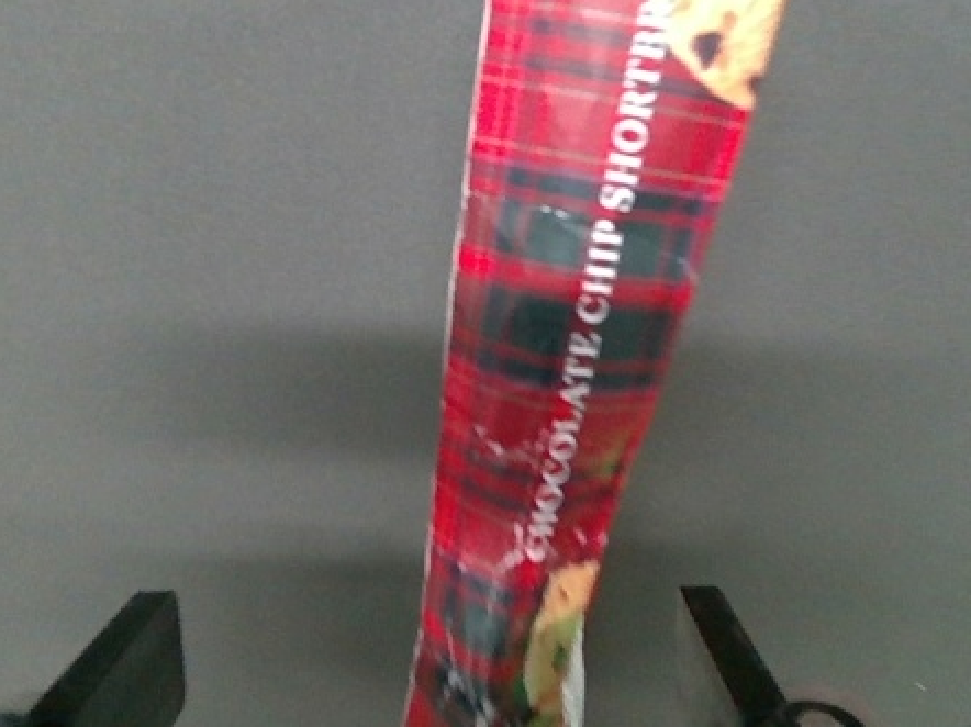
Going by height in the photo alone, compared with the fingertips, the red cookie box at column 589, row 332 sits higher.
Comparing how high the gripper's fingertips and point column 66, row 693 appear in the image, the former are higher.
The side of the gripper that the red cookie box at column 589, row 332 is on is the right.
